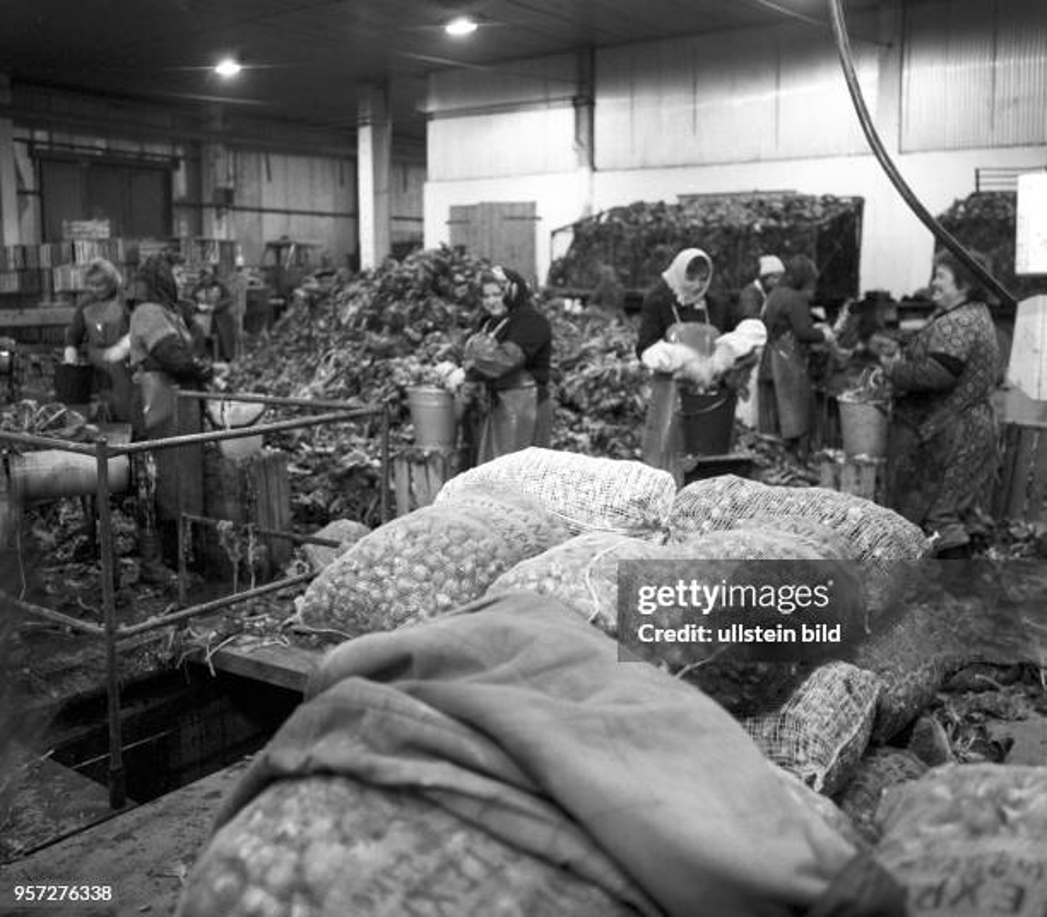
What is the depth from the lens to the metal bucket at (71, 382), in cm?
785.9
